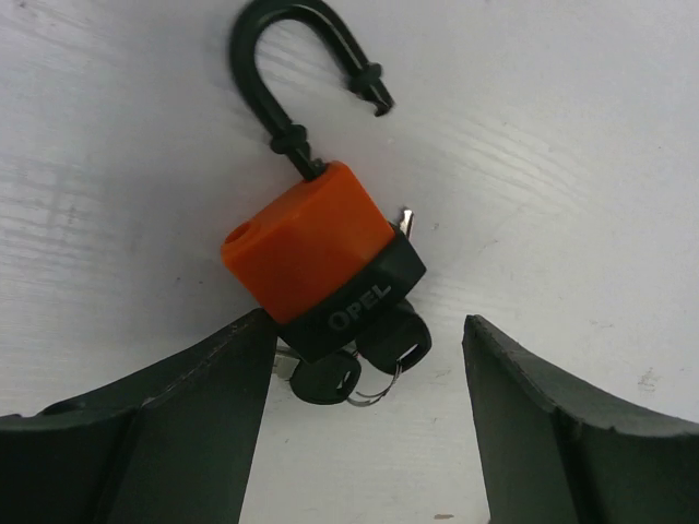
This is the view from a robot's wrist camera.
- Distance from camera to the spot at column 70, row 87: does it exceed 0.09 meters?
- Yes.
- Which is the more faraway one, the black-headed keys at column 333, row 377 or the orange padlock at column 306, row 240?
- The black-headed keys.
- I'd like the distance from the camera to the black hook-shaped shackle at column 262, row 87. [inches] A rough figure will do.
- 5 inches.
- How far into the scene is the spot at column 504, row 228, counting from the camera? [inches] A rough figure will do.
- 7 inches.
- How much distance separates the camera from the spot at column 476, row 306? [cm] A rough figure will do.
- 18 centimeters.
